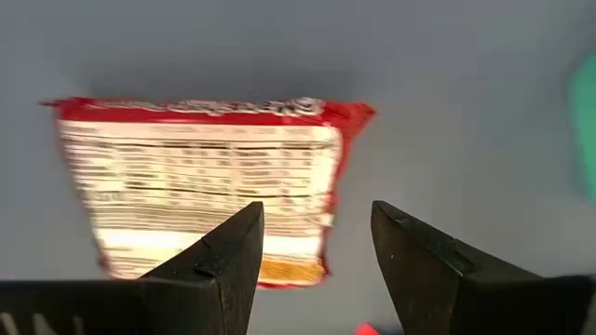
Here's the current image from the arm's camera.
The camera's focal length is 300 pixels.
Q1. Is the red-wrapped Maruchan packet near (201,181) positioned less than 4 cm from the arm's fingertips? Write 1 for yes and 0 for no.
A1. 0

